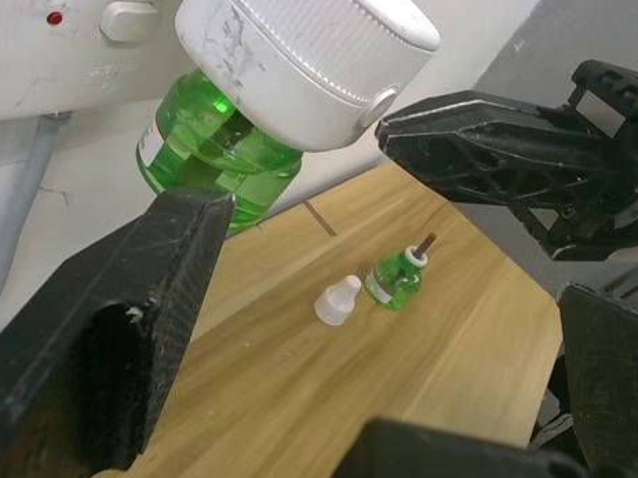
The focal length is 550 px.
Operator: I'm trying to tell which is farther from the camera, the point at [51, 185] or the tiny white cap at [336, 302].
Robot: The tiny white cap at [336, 302].
Operator: I'm trying to tell which is farther from the camera, the point at [72, 28] or the point at [276, 463].
Robot: The point at [276, 463].
Operator: I'm trying to tell which is farther from the camera, the point at [306, 449] or the point at [620, 124].
Robot: The point at [306, 449].
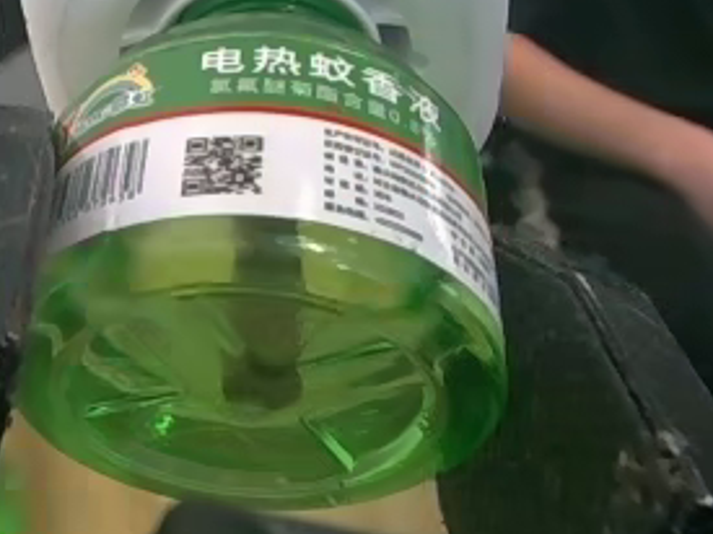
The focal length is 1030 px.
Operator: I'm trying to tell which is farther from the camera, the point at [667, 1] or the point at [444, 403].
Robot: The point at [667, 1].
Operator: I'm trying to tell which is farther from the camera, the point at [709, 50] or the point at [413, 128].
Robot: The point at [709, 50].
Operator: I'm trying to tell which is farther from the camera, the point at [172, 19] or the point at [654, 452].
Robot: The point at [172, 19].
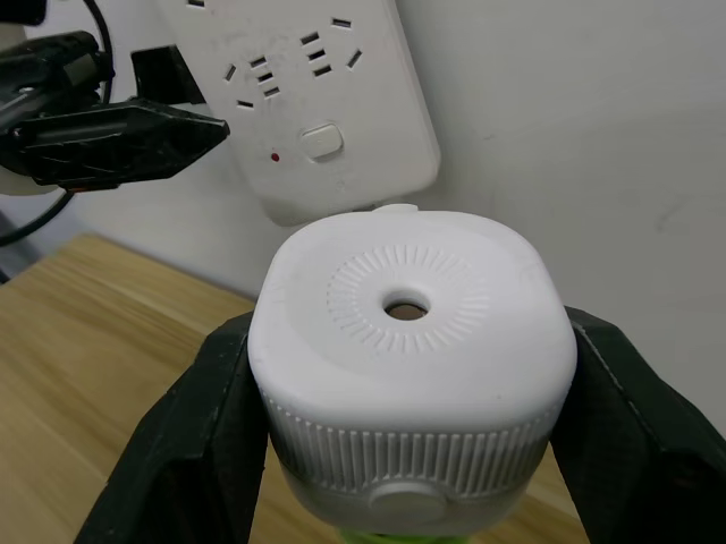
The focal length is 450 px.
Operator: I'm trying to tell which is farther from the camera, the point at [178, 330] or the point at [52, 93].
Robot: The point at [178, 330].
Operator: I'm trying to tell which is farther from the camera, the point at [213, 43] or the mosquito repellent heater at [407, 380].
Robot: The point at [213, 43].
Operator: I'm trying to tell which is farther from the camera, the point at [471, 309] or the point at [22, 33].
Robot: The point at [22, 33].
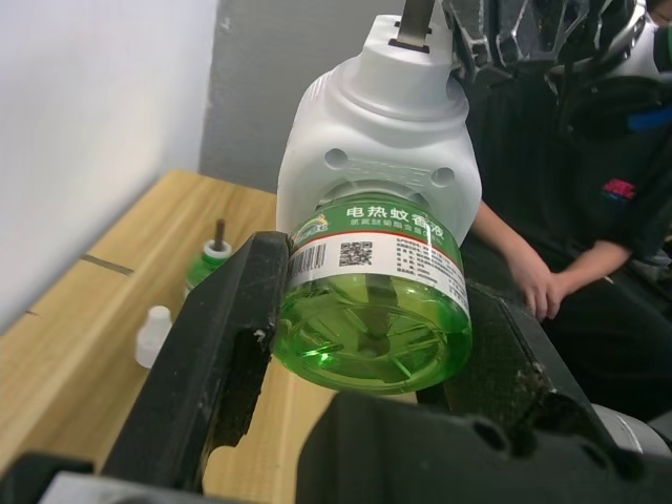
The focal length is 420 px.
Operator: I'm trying to tell which is farther from the camera, the point at [206, 40] or the heater at [373, 138].
Robot: The point at [206, 40].
Operator: I'm trying to tell which is farther from the camera, the point at [100, 215] or the small cap at [153, 334].
Robot: The point at [100, 215].
Operator: I'm trying to tell which is farther from the camera, the point at [75, 299] or the point at [329, 295].
Robot: The point at [75, 299].
